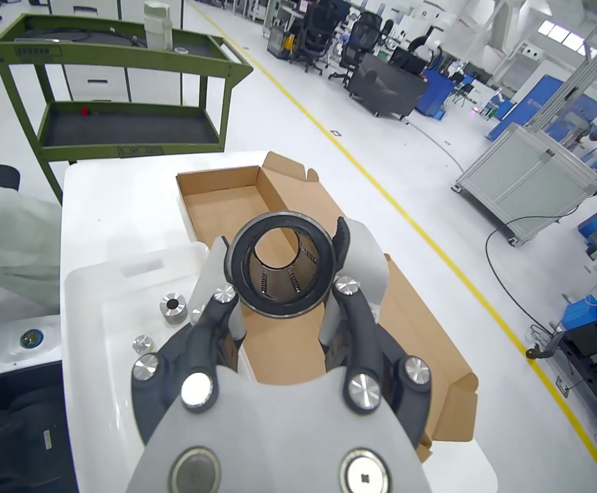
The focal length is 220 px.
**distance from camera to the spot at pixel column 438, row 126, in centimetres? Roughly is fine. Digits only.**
433

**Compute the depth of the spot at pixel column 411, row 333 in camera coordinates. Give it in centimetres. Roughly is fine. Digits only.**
51

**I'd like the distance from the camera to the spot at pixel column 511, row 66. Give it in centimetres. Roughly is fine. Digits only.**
474

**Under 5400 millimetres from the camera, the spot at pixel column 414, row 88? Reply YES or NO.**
YES

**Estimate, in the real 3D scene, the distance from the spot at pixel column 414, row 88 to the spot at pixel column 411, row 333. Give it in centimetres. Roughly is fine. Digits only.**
404

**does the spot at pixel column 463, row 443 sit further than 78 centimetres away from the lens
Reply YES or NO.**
NO

